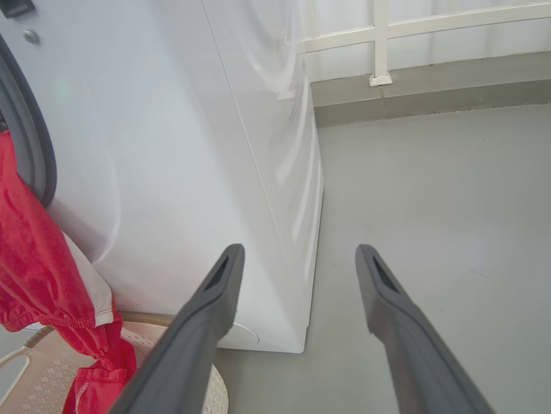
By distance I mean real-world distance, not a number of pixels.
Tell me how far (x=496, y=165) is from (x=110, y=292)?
807 millimetres

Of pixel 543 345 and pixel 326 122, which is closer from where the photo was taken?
pixel 543 345

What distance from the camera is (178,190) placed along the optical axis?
0.713 ft

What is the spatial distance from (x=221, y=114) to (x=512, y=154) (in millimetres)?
769

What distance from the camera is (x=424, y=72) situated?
951 mm

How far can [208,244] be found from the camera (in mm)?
257

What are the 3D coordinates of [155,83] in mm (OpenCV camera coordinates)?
(-69, -70, 162)

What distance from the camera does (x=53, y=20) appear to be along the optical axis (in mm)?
161

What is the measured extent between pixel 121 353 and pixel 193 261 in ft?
0.738

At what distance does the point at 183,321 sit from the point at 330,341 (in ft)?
1.373

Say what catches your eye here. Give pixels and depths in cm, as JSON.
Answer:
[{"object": "clothes", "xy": [9, 241], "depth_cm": 27.6}, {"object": "white railing", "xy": [379, 39], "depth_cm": 85.0}]

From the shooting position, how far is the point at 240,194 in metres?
0.219

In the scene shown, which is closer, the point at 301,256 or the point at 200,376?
the point at 200,376

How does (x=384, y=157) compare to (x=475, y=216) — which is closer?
(x=475, y=216)

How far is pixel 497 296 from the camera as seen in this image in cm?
42.0

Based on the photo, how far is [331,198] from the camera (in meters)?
0.680

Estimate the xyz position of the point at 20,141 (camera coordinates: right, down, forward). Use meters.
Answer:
(-0.209, -0.054, 0.233)

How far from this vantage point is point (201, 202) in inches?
8.73
